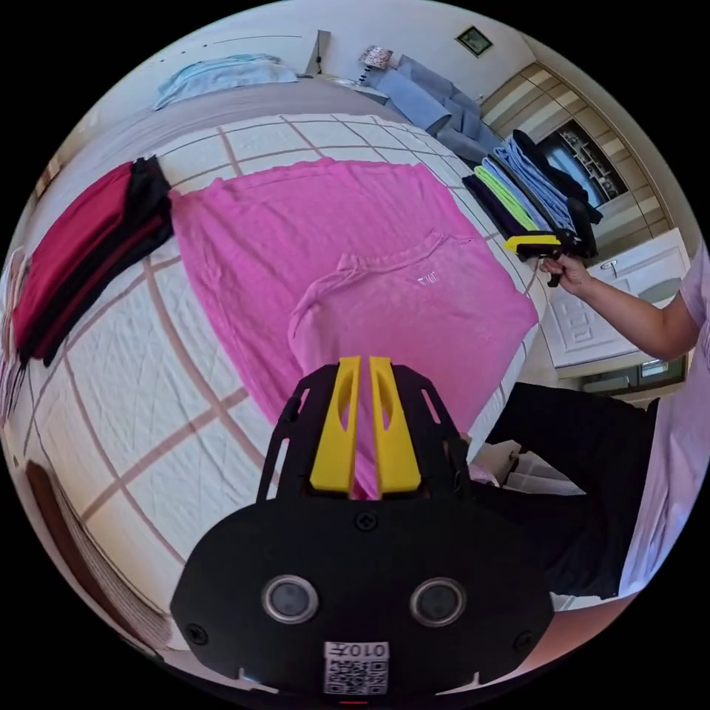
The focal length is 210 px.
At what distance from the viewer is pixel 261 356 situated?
0.21 metres

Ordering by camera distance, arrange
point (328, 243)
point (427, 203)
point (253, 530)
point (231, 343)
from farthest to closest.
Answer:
point (427, 203)
point (328, 243)
point (231, 343)
point (253, 530)

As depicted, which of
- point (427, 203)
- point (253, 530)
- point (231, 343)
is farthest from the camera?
point (427, 203)

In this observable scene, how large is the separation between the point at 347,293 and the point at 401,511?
241 millimetres

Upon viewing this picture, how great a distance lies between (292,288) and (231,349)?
0.10 metres

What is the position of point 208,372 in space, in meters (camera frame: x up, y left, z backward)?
(-0.011, 0.157, -0.184)

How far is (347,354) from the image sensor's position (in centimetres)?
23.5

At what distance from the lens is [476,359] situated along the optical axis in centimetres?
32.3

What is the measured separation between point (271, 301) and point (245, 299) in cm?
3.1

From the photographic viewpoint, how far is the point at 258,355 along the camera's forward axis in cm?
20.5

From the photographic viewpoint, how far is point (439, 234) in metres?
0.37

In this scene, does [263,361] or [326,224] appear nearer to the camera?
[263,361]

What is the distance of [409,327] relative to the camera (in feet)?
0.91

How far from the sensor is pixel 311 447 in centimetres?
7.2

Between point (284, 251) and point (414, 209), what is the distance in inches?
11.96

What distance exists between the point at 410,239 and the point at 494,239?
43.8 cm

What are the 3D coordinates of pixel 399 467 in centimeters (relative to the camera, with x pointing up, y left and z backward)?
(-3.7, -1.4, -6.7)

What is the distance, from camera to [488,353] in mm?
340

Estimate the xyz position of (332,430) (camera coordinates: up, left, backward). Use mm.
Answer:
(-27, 10, -79)

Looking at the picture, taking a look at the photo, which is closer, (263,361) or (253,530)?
(253,530)

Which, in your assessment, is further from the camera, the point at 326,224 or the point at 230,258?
the point at 326,224

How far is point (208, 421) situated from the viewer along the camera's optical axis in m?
0.17

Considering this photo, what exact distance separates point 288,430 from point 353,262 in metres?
0.26
